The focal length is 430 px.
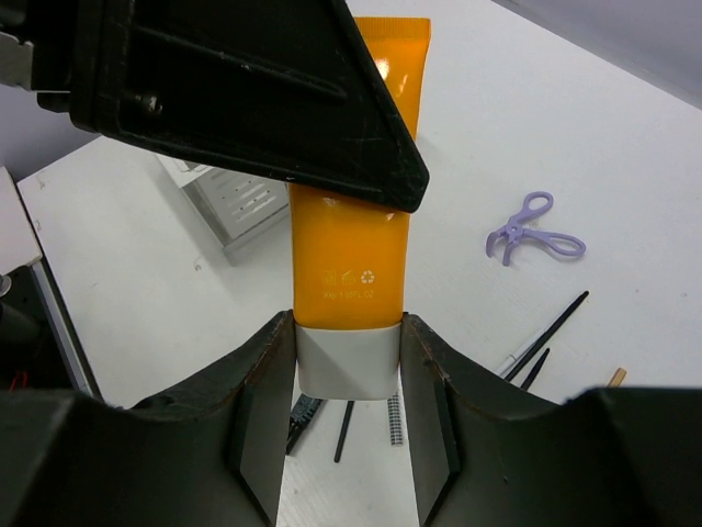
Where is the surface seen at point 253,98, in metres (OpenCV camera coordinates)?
(-0.022, -0.038, 0.101)

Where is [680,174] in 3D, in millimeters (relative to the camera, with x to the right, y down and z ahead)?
(348, -92, 446)

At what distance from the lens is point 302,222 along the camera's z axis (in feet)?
0.420

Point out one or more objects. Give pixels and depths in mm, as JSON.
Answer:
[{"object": "orange tube", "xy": [351, 253], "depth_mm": 126}]

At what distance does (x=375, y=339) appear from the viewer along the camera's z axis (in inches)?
5.23

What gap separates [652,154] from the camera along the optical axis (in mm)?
462

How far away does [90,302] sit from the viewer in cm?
45.5

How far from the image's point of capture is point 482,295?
406mm

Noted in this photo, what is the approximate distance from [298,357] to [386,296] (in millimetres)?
35

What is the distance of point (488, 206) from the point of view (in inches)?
17.86

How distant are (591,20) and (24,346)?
2.526ft

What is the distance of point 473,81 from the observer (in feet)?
1.810

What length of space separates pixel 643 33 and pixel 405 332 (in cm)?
61.2

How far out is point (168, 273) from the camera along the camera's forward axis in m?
0.461

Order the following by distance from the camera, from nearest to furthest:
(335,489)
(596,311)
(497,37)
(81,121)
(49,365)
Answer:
(81,121) → (335,489) → (596,311) → (49,365) → (497,37)

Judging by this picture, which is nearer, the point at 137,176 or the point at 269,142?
the point at 269,142

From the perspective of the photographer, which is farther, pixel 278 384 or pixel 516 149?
pixel 516 149

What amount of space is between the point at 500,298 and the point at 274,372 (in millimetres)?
339
